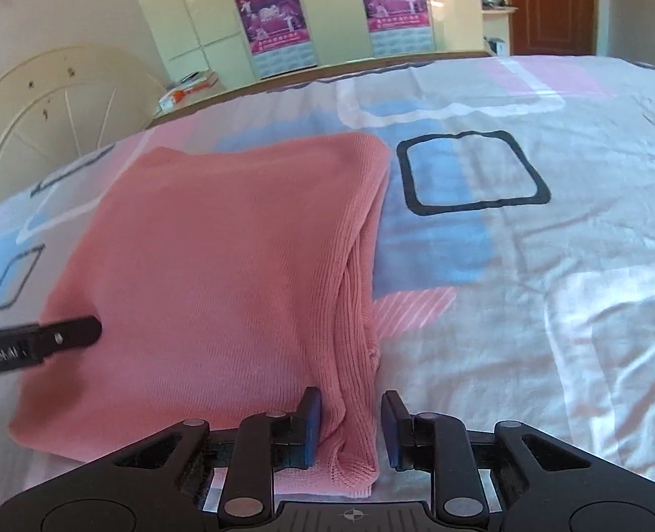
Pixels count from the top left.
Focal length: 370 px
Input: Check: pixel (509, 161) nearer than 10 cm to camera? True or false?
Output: false
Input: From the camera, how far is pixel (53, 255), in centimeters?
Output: approximately 37.2 cm
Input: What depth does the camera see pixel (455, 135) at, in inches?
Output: approximately 11.9 in
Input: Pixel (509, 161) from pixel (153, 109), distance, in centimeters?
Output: approximately 231.7 cm
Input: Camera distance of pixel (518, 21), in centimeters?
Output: approximately 215.8 cm
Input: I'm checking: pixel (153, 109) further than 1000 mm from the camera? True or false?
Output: true
